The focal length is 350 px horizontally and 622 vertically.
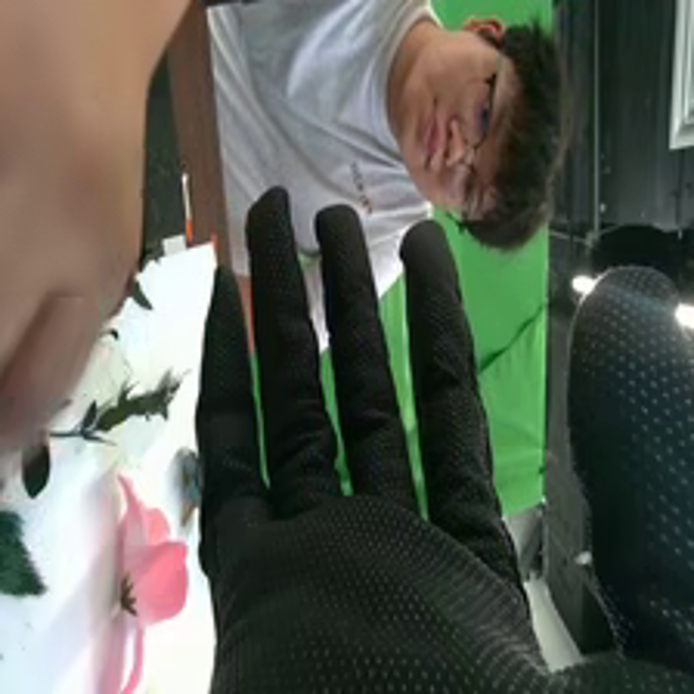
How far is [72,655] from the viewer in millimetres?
170

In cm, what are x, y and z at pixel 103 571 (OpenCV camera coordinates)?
(-13.7, 7.1, 19.3)

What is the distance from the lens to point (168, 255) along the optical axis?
283mm

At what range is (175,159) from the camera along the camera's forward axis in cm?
30.2

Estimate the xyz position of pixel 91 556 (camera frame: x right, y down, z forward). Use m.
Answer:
(-0.139, 0.064, 0.186)

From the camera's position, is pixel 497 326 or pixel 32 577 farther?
pixel 497 326

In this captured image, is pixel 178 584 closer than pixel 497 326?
Yes

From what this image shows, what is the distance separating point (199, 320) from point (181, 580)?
0.165 m

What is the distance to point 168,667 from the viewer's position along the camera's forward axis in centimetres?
24.9

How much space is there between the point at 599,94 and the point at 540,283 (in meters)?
1.175

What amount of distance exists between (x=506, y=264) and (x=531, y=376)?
0.266 meters

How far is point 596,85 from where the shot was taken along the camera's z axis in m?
2.021

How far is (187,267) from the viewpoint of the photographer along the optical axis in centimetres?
31.4

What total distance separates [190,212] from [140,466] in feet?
0.497

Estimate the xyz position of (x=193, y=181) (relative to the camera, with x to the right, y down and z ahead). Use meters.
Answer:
(-0.152, -0.089, 0.338)

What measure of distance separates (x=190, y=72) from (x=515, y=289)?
129.7cm

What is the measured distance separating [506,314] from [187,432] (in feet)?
4.313

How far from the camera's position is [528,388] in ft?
4.482

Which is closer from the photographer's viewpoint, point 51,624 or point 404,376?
point 51,624

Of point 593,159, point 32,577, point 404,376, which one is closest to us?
point 32,577

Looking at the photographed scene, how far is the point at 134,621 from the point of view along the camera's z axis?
0.203 meters

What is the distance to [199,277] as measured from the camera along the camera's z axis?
0.337 metres

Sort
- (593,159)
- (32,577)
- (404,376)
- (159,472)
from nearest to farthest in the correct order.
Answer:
(32,577) → (159,472) → (404,376) → (593,159)
